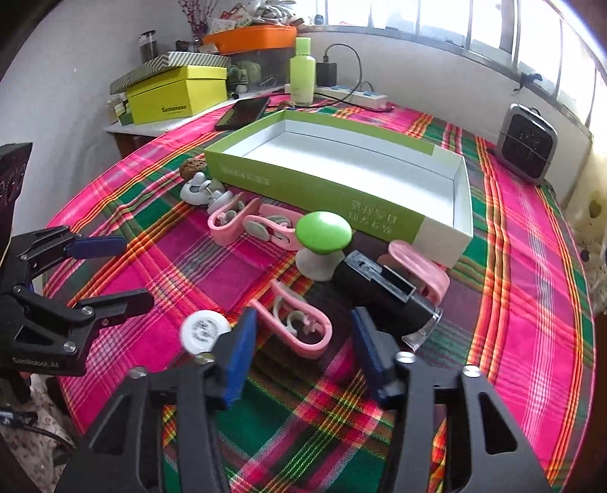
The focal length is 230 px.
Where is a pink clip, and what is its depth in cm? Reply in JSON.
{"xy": [315, 321], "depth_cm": 11.8}
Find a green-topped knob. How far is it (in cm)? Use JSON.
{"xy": [323, 231], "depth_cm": 13.4}
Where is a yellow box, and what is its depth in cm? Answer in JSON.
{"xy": [180, 93], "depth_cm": 37.8}
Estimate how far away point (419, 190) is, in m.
0.209
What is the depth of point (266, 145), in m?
0.270
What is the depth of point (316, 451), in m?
0.083
